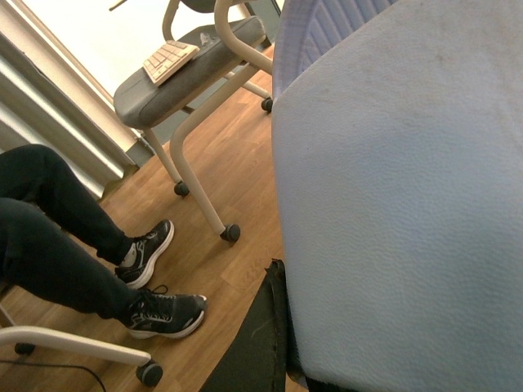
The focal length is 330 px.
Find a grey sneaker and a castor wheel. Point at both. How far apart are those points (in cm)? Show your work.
Grey sneaker: at (172, 316), depth ≈ 77.8 cm
Castor wheel: at (149, 373), depth ≈ 74.1 cm
Offset in the image plane ≈ 12.6 cm
Depth offset = 77.8 - 74.1 = 3.7 cm
Distance = √(offset in the image plane² + depth offset²) = √(12.6² + 3.7²) = 13.1 cm
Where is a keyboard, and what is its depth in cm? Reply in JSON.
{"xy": [175, 53], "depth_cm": 79.1}
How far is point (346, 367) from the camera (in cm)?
6.2
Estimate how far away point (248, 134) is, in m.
1.337
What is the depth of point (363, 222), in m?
0.063
